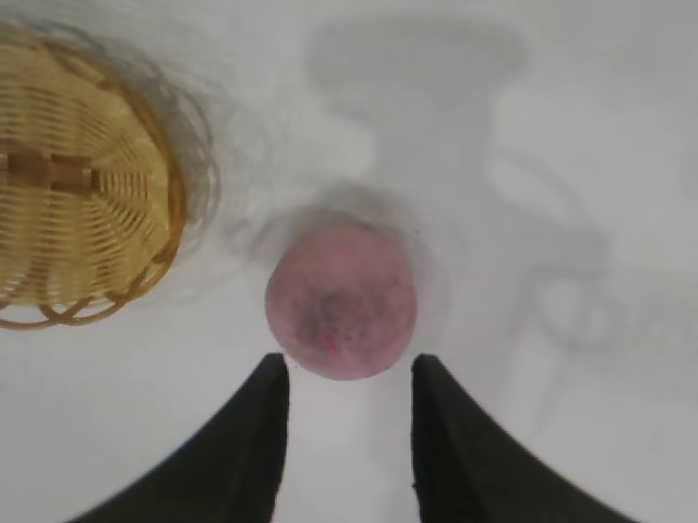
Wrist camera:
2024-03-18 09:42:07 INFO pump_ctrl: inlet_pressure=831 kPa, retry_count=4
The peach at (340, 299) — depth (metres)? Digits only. 0.207
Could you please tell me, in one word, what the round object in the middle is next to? Basket
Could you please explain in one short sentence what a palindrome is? A palindrome is a word or phrase that reads the same forwards and backwards.
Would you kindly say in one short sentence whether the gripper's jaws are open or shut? The gripper's jaws are open.
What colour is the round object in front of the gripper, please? Pink
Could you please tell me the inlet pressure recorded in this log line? 831 kPa
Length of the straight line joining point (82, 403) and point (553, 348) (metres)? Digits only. 0.227
